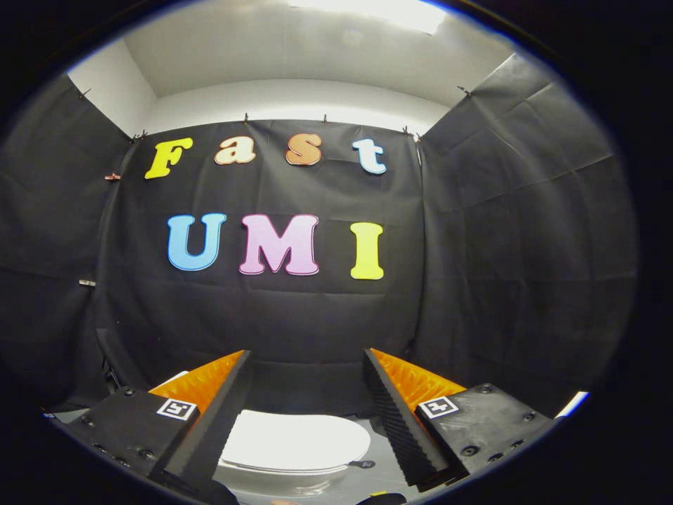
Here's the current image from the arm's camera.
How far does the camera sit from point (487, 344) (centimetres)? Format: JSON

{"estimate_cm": 73.6}

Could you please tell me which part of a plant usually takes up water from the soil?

The roots

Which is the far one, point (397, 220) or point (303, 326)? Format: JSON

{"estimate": "point (397, 220)"}

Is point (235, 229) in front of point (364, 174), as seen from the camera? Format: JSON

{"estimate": true}

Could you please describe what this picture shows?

A wide-angle view past two black and orange gripper fingers shows a white rounded object on a surface, with black cloth behind it bearing colourful letters that spell "Fast UMI".

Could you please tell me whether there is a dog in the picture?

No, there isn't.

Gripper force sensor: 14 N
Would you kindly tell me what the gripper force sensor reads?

14 N

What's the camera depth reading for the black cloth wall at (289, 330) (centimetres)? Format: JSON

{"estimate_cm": 92.3}

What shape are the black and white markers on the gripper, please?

The markers are square.

